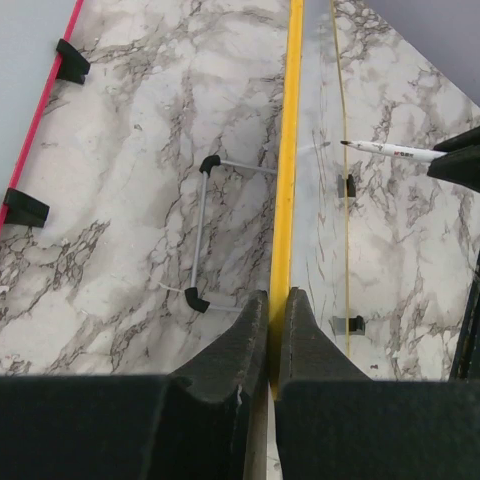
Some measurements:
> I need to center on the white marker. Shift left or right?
right
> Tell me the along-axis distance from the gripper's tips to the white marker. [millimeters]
192 mm
